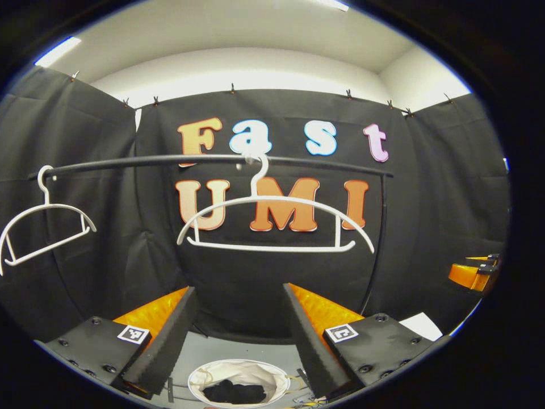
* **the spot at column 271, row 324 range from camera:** 101.3 cm
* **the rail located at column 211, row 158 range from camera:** 28.3 cm
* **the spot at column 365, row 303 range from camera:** 47.1 cm
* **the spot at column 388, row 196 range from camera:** 101.8 cm
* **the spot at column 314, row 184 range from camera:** 98.2 cm
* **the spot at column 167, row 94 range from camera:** 96.5 cm
